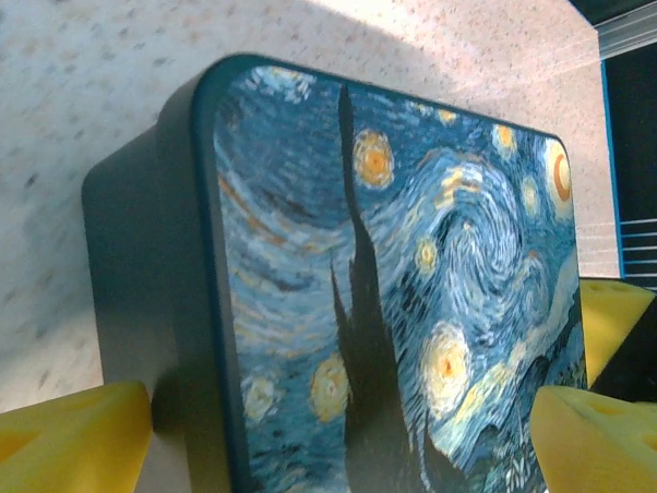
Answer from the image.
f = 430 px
distance from camera to the surface at (251, 283) (mm)	71
the surface at (360, 212) → the surface at (452, 182) length (mm)	37
distance camera to the surface at (38, 9) (mm)	117
the surface at (452, 182) camera distance (mm)	113
camera depth of the surface at (182, 144) (mm)	69
